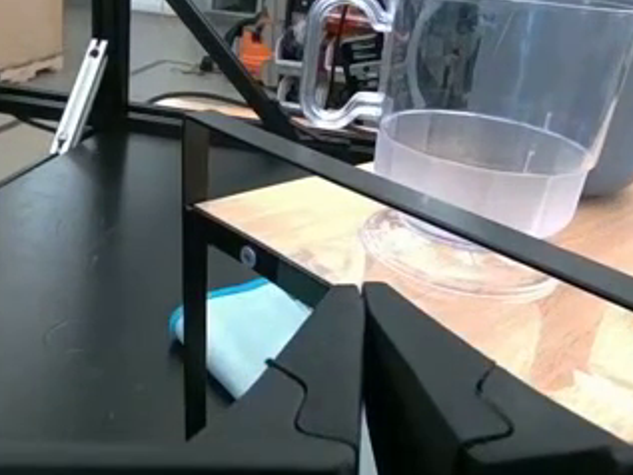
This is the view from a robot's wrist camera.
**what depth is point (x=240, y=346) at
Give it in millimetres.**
374 mm

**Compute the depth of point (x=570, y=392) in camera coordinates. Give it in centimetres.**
15.8 cm

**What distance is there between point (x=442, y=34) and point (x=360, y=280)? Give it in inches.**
3.1 in

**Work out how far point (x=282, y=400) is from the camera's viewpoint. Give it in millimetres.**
67 mm

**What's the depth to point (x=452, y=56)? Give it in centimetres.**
19.5 cm

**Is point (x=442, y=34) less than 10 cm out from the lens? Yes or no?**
no

